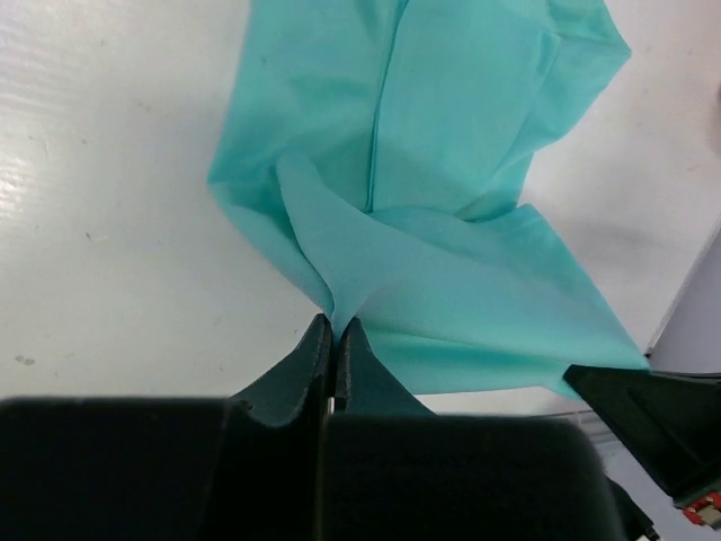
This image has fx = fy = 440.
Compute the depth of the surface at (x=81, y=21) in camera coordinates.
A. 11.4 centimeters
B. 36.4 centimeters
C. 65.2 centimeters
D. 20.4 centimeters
D. 20.4 centimeters
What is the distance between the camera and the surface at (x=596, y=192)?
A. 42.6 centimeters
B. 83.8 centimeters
A. 42.6 centimeters
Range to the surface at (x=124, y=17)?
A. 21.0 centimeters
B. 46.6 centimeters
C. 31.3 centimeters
A. 21.0 centimeters
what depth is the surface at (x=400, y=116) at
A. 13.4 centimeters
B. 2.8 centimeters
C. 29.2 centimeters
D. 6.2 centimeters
C. 29.2 centimeters
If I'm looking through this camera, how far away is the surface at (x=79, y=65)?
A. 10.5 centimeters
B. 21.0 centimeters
B. 21.0 centimeters
